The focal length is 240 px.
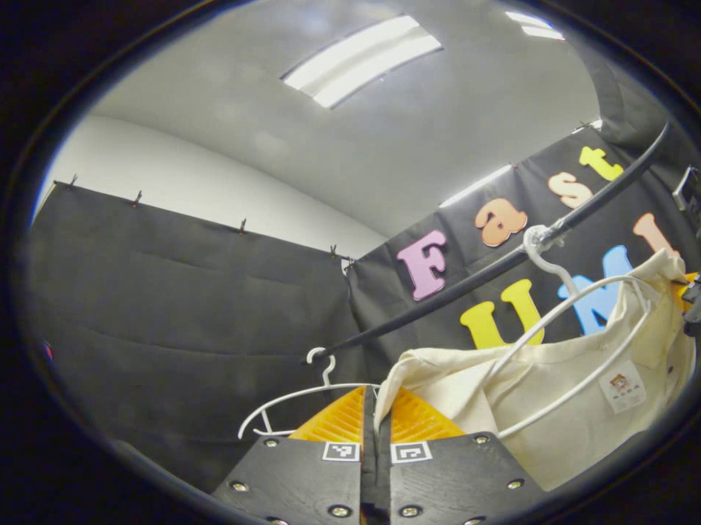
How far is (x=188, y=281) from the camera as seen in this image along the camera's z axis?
0.769m

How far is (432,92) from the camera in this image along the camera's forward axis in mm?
1307

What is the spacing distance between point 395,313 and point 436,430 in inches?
41.45

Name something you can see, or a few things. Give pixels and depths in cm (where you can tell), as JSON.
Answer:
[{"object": "bare white hanger", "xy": [297, 394]}, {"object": "cream shirt", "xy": [556, 445]}, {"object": "black rail", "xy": [492, 266], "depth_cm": 23.7}]

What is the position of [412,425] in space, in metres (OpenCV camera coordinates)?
(0.026, 0.087, 0.082)

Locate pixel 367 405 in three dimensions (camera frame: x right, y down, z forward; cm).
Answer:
(0.7, 8.7, 10.3)

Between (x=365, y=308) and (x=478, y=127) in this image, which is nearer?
(x=365, y=308)

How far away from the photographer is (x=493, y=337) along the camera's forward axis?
717 millimetres

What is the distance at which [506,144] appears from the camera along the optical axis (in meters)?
1.716

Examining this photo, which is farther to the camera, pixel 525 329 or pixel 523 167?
pixel 523 167

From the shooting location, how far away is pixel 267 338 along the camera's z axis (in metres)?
0.848

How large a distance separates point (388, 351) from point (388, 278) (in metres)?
0.437

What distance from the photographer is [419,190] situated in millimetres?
2395

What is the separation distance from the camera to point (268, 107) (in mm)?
1346

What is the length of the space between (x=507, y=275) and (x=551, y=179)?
591mm

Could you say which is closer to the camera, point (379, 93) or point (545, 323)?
point (545, 323)

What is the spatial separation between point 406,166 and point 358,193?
60.6 cm

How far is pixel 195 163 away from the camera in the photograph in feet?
4.489
